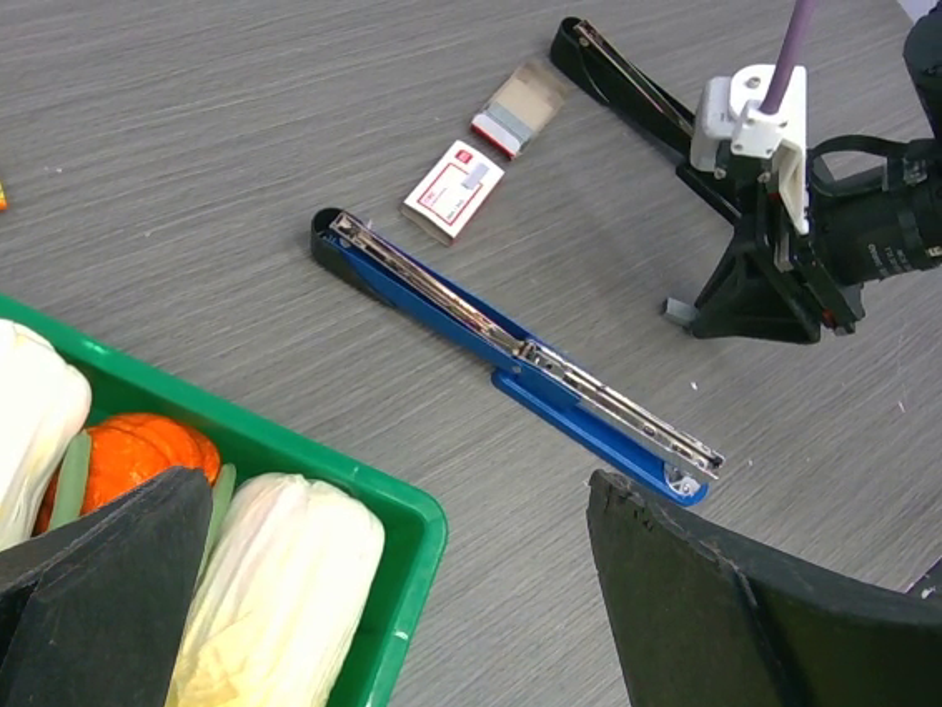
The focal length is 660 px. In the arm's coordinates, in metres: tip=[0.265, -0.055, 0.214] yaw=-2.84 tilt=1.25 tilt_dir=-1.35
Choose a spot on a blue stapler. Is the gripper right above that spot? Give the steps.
Blue stapler: at (659, 456)
Spot straight below the gripper: (321, 555)
Offset right in the picture ≈ 0.208 m
Offset up in the picture ≈ 0.073 m
Picture right, in the arm's axes = (cos(yaw), sin(yaw)) = (cos(-2.84), sin(-2.84)) = (-0.955, -0.297)
Picture up, in the arm's axes = (-sin(yaw), cos(yaw)) = (0.297, -0.955)
Move = offset right × picture right + offset up × picture up = 0.208 × (-0.955, -0.297) + 0.073 × (0.297, -0.955) = (-0.177, -0.131) m
New position = tip + move = (0.265, -0.055) + (-0.177, -0.131) = (0.088, -0.186) m
Length of the move = √((-0.177)² + (-0.131)²) = 0.220 m
Lined up (within 0.02 m)? 0.220 ≥ 0.02, so no
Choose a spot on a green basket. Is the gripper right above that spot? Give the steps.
Green basket: at (127, 383)
Spot straight below the gripper: (321, 555)
Offset right in the picture ≈ -0.085 m
Offset up in the picture ≈ 0.070 m
Picture right, in the arm's axes = (cos(yaw), sin(yaw)) = (cos(-2.84), sin(-2.84)) = (-0.955, -0.297)
Picture up, in the arm's axes = (-sin(yaw), cos(yaw)) = (0.297, -0.955)
Move = offset right × picture right + offset up × picture up = -0.085 × (-0.955, -0.297) + 0.070 × (0.297, -0.955) = (0.102, -0.042) m
New position = tip + move = (0.265, -0.055) + (0.102, -0.042) = (0.367, -0.097) m
Length of the move = √(0.102² + (-0.042)²) = 0.110 m
Lined up (within 0.02 m)? 0.110 ≥ 0.02, so no
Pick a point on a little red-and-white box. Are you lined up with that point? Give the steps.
Little red-and-white box: at (451, 192)
Spot straight below the gripper: (321, 555)
Offset right in the picture ≈ 0.080 m
Offset up in the picture ≈ 0.238 m
Picture right, in the arm's axes = (cos(yaw), sin(yaw)) = (cos(-2.84), sin(-2.84)) = (-0.955, -0.297)
Picture up, in the arm's axes = (-sin(yaw), cos(yaw)) = (0.297, -0.955)
Move = offset right × picture right + offset up × picture up = 0.080 × (-0.955, -0.297) + 0.238 × (0.297, -0.955) = (-0.006, -0.251) m
New position = tip + move = (0.265, -0.055) + (-0.006, -0.251) = (0.259, -0.306) m
Length of the move = √((-0.006)² + (-0.251)²) = 0.251 m
Lined up (within 0.02 m)? 0.251 ≥ 0.02, so no
